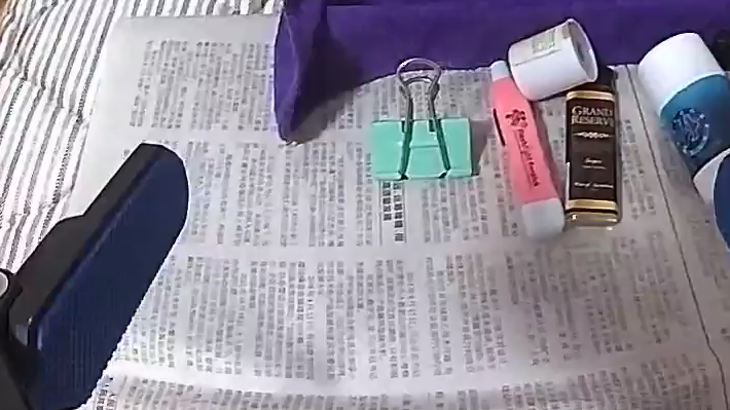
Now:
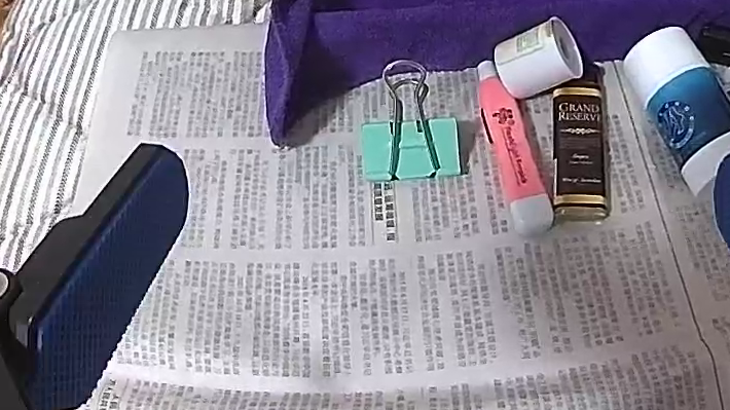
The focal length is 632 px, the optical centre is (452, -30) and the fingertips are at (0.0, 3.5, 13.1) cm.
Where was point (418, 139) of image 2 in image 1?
[429, 138]
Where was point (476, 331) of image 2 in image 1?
[484, 335]
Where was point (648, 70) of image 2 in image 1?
[663, 76]
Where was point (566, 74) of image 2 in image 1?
[580, 77]
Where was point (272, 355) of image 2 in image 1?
[276, 355]
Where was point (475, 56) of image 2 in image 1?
[488, 55]
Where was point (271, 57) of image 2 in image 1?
[281, 49]
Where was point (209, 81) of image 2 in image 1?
[215, 72]
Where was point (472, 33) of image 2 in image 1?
[485, 32]
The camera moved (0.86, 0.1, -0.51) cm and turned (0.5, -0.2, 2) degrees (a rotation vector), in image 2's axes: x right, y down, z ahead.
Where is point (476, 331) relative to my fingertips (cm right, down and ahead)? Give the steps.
Match in image 1: (484, 335)
Lens distortion: too large to triangulate
Depth by eye ~ 21.6 cm
Right of the camera ~ 0.9 cm
Down from the camera ~ 14.0 cm
From the fingertips = (right, down, depth) - fingertips = (0.9, 14.0, 21.6) - (0.0, 3.5, 13.1) = (0.9, 10.5, 8.5) cm
Between the fingers? no
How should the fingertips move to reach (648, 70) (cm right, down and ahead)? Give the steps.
Match in image 1: (663, 76)
Lens distortion: too large to triangulate
Depth by eye ~ 27.4 cm
Right of the camera ~ 8.8 cm
Down from the camera ~ 4.5 cm
From the fingertips = (right, down, depth) - fingertips = (8.8, 4.5, 27.4) - (0.0, 3.5, 13.1) = (8.8, 1.0, 14.3) cm
Between the fingers? no
